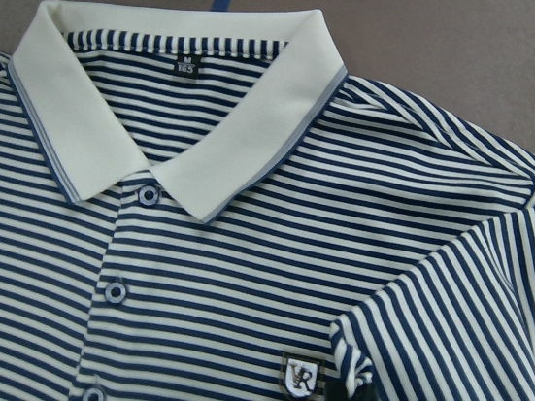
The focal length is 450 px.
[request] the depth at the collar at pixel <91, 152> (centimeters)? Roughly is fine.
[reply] Around 24 centimeters.
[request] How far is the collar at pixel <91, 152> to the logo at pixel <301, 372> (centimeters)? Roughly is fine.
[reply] Straight line: 16 centimeters.
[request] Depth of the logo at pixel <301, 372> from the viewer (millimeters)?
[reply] The depth is 208 millimeters.
